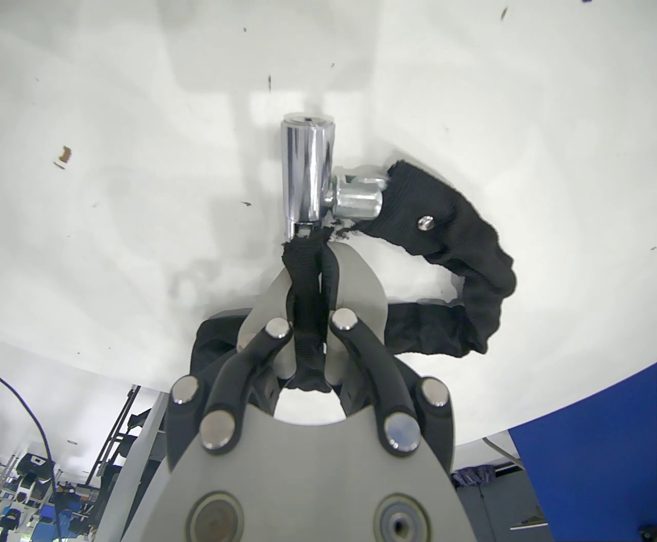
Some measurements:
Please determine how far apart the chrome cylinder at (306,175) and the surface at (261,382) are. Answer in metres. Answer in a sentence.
As the crow flies, the chrome cylinder at (306,175) to the surface at (261,382) is 0.071 meters.
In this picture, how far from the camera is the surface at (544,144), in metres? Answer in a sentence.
The range from the camera to the surface at (544,144) is 0.095 meters.
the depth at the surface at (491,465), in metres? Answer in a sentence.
Seen from the camera, the surface at (491,465) lies at a depth of 2.172 meters.
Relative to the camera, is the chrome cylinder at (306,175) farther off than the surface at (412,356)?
Nope.
